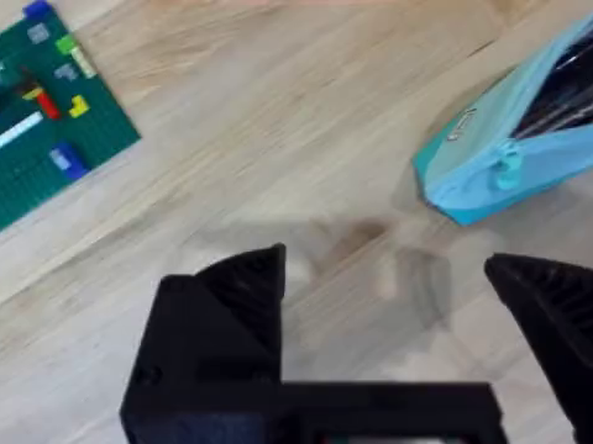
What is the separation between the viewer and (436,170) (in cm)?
36.7

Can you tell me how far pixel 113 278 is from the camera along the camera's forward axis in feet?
1.30

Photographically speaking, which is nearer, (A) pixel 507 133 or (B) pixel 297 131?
(A) pixel 507 133

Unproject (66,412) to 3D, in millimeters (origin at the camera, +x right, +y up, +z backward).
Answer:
(-199, -165, -382)

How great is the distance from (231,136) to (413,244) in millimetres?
191

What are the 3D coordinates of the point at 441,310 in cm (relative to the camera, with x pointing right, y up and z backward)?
(12.7, -7.7, -39.6)

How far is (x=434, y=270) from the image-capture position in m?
0.40

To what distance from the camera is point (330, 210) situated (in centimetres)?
40.5

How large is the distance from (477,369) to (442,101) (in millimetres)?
240

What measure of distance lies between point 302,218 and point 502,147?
17.0cm

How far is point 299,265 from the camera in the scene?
15.70 inches

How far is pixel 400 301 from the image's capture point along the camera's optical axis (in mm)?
397

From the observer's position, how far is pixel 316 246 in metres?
0.40

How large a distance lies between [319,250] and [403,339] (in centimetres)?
10.6

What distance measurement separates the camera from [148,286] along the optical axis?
395 mm

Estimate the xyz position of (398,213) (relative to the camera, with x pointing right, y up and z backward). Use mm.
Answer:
(91, 7, -405)

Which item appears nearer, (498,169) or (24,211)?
(498,169)

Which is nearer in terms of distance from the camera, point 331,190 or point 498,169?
point 498,169

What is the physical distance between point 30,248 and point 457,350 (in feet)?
1.28

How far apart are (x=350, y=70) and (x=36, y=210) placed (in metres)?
0.31

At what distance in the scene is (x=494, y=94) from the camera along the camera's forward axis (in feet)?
1.17
